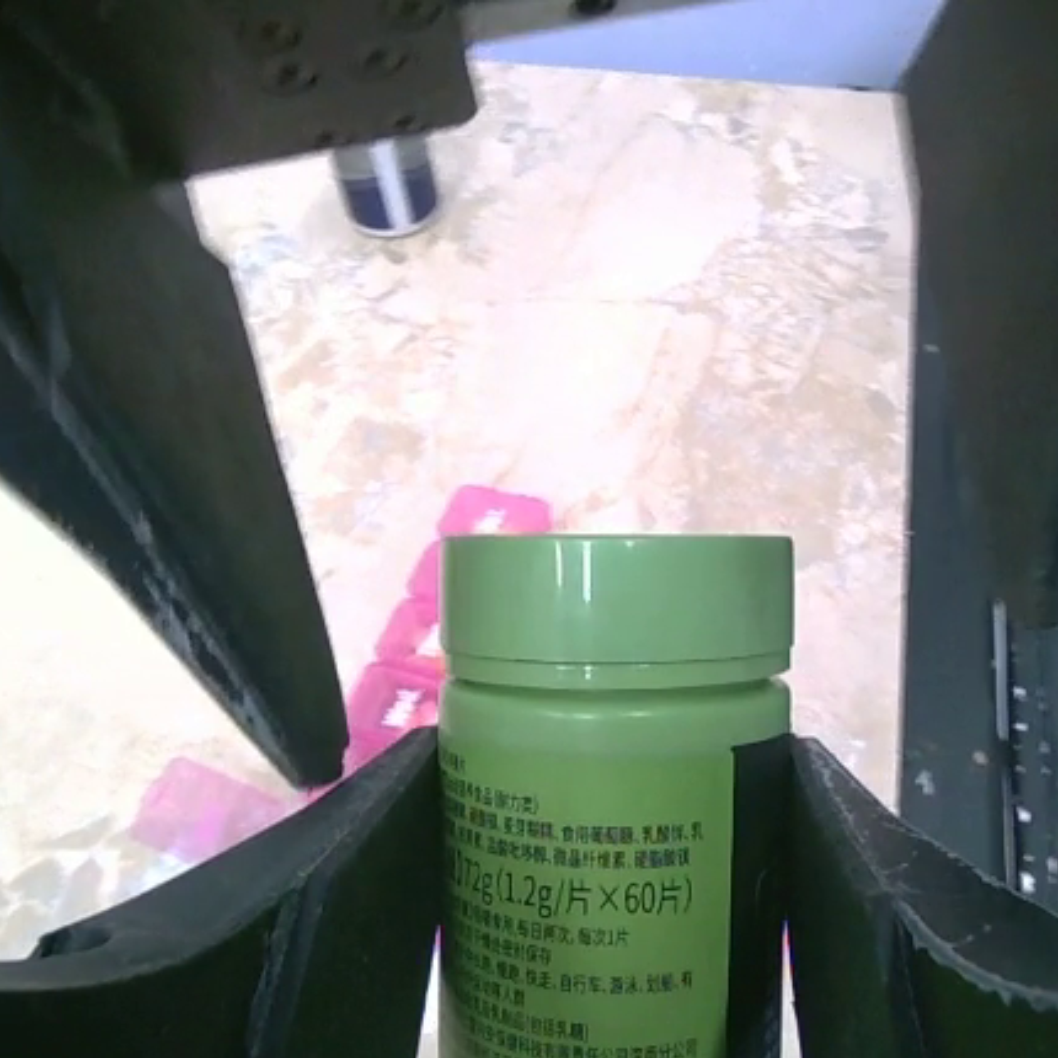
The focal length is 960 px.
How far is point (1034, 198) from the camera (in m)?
0.098
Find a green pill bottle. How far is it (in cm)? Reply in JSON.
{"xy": [616, 700], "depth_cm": 11.3}
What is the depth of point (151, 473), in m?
0.090
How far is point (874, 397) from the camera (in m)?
0.445
